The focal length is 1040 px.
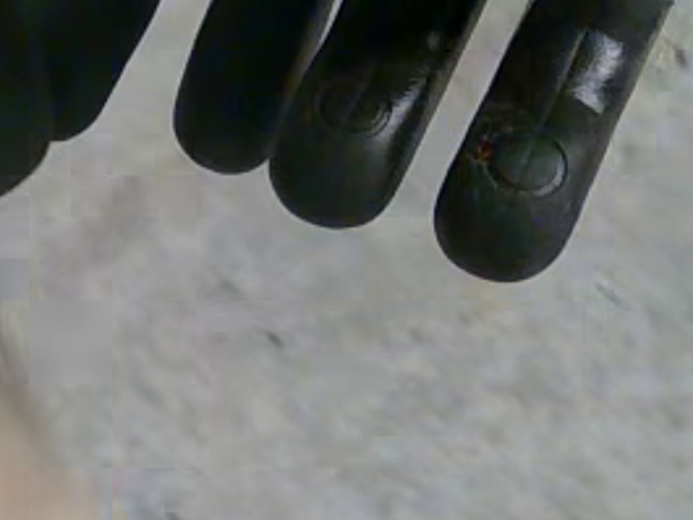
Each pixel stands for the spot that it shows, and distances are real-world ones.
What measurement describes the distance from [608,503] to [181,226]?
0.906 feet

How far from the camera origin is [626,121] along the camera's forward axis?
0.573m

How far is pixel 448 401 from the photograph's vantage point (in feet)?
1.854

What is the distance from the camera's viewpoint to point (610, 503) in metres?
0.543

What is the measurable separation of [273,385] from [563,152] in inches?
18.79

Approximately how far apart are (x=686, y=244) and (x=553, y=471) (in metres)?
0.135

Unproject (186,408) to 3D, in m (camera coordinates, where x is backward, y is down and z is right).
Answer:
(-0.590, 0.086, -0.092)

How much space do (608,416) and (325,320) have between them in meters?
0.155

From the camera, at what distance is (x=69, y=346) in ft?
2.001

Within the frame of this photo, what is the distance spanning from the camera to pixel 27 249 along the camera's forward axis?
24.64 inches

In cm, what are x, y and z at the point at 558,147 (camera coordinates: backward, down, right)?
(-11.8, -1.2, 2.3)

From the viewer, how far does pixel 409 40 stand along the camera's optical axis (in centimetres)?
12.9

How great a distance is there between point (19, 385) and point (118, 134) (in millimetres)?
166

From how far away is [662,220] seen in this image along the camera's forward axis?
561 millimetres

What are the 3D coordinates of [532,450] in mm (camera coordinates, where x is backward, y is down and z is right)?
(-554, 99, 94)

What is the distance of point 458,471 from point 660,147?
200 mm

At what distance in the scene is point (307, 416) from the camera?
1.893 feet

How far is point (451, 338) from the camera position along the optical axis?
1.872 ft
